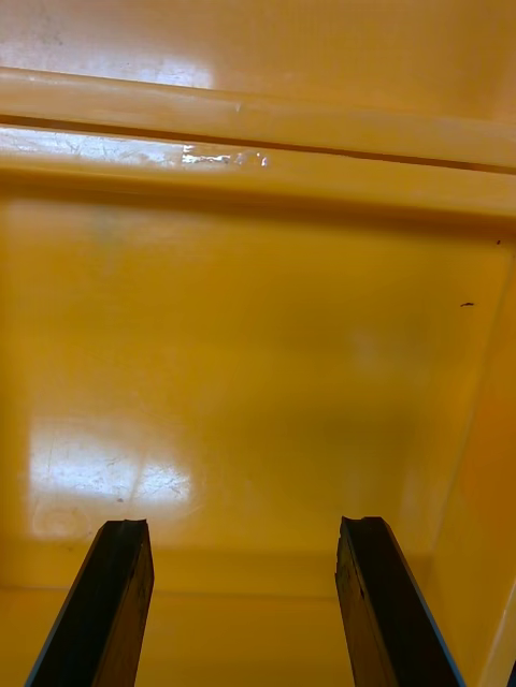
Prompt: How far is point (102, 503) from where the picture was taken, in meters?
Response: 0.272m, roughly.

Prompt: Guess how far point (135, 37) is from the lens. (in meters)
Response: Roughly 0.196m from the viewpoint.

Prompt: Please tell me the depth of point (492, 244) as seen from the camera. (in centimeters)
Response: About 23.1cm.

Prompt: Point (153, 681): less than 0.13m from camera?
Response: no

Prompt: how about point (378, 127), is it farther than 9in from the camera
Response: no

